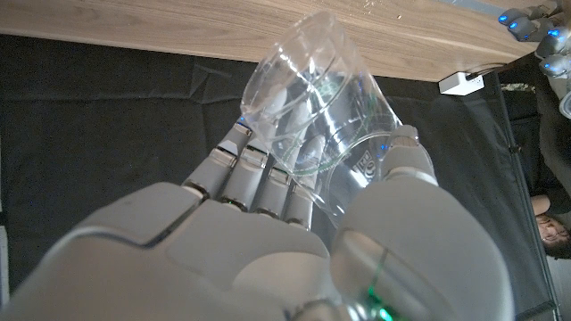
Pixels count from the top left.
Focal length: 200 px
1. The surface at <522, 289> to the surface at <357, 19>, how far?
a: 107.6 centimeters
b: 183.5 centimeters
c: 63.1 centimeters
d: 37.0 centimeters
a
2. What's the distance from my viewpoint to the surface at <491, 117>?
a: 85.9 centimeters
b: 54.3 centimeters
a
3. Say which is more distant from the camera: the surface at <475, 123> or the surface at <471, 61>.
a: the surface at <471, 61>
b: the surface at <475, 123>
b
4. Roughly how far is the surface at <475, 123> from the surface at <491, 117> in the actual scene?
a: 7.5 centimeters
b: 11.2 centimeters
c: 5.1 centimeters
b
